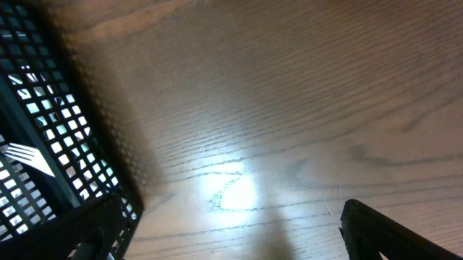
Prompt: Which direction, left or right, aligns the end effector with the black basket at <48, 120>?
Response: left

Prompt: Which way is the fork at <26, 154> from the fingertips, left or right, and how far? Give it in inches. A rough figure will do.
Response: 9 in to the left

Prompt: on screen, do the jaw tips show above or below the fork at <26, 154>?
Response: below

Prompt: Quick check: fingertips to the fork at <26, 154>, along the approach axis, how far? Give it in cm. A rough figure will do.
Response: 15 cm

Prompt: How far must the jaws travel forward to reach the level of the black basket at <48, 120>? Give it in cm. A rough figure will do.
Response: 11 cm

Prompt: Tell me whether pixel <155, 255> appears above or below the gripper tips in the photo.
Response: below

